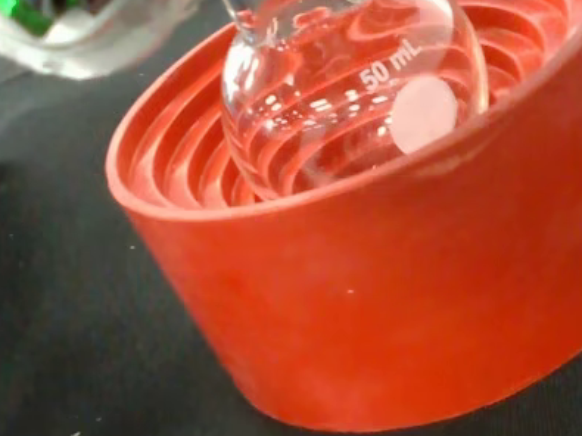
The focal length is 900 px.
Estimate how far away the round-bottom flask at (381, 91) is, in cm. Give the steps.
True size ≈ 4.7 cm
Edge pixels: (222, 93), (486, 90)
Size in the image = √((486 − 222)² + (93 − 90)²) = 264 px
Depth = focal length × true size / size in the image = 900 × 4.7 / 264 = 16.0 cm
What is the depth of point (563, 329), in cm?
15.0
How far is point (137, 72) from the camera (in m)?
0.35
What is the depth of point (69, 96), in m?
0.36
